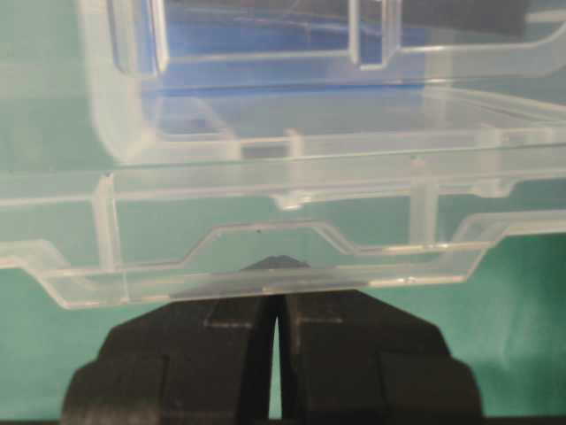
Prompt: how far between the point at 30,343 and the point at 58,370
In millimeters, please. Just the number.
Response: 25

Prompt: Does the point at 30,343 lie beyond 200 mm of the camera? Return a boolean.
Response: true

Prompt: Length of the straight line joining the point at 526,388 and the point at 409,294 in millimeters? Just the number.
Response: 131

Prompt: Is the point at 526,388 more than 300 mm from where the picture was taken? Return a boolean.
Response: true

Prompt: With the point at 97,320 as zero, what's the depth of the point at 557,366 in millimeters? Just the number.
Response: 76

